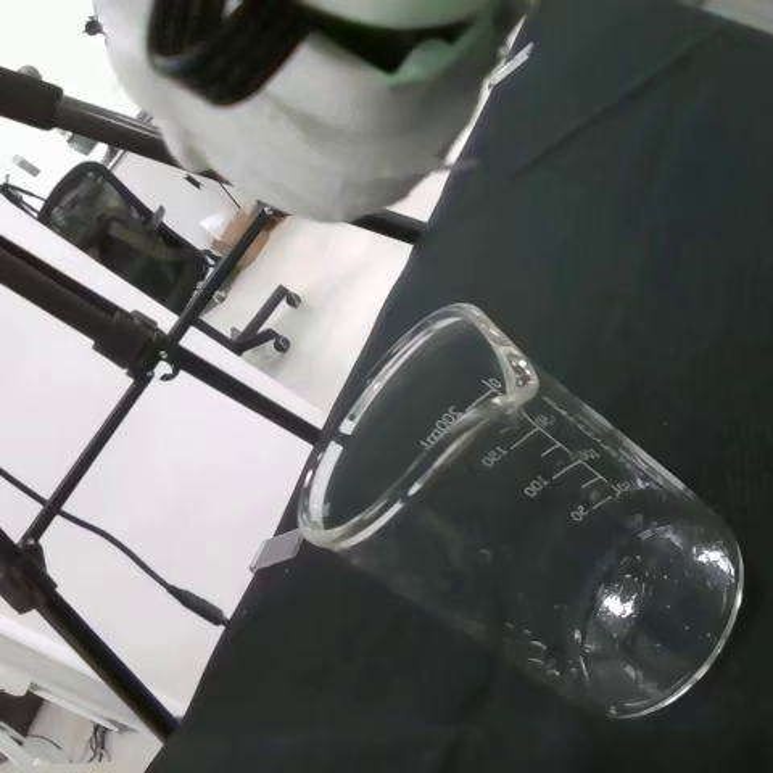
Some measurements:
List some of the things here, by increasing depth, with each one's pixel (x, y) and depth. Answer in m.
clear glass beaker: [461, 477]; 0.211 m
black metal stand: [131, 340]; 0.752 m

